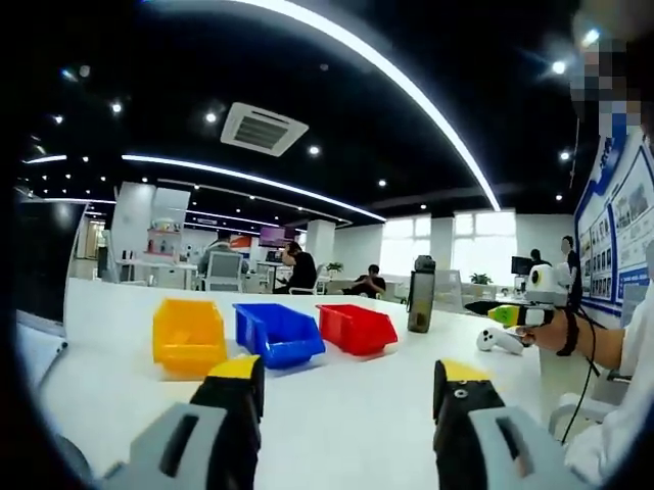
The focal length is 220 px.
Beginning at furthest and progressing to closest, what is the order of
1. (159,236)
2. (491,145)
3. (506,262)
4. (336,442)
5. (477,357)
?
1. (506,262)
2. (159,236)
3. (491,145)
4. (477,357)
5. (336,442)

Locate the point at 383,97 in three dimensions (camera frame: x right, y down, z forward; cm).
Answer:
(46.5, -179.0, 182.2)

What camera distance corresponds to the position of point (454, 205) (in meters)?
4.582

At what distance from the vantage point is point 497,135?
6.255 ft

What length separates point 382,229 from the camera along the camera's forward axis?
5.967 metres

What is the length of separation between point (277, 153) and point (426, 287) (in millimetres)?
2755

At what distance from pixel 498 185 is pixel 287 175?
414.1 cm

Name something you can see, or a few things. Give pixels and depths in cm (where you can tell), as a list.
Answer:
- glossy white table (336, 429): 17.9 cm
- blue plastic bin (277, 333): 44.1 cm
- red plastic bin (357, 327)
- yellow plastic bin (187, 335): 32.2 cm

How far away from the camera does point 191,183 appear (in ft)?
12.472

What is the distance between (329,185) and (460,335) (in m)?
4.277

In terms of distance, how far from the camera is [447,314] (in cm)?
91.0

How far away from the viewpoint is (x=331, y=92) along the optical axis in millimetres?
1790

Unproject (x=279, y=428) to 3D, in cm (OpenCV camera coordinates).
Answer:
(-6.4, 17.3, 16.8)

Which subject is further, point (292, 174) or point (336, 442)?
point (292, 174)

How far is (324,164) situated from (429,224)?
3152mm

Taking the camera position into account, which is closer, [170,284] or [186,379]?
[186,379]

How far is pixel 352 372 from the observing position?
33.1cm

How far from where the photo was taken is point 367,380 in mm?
303
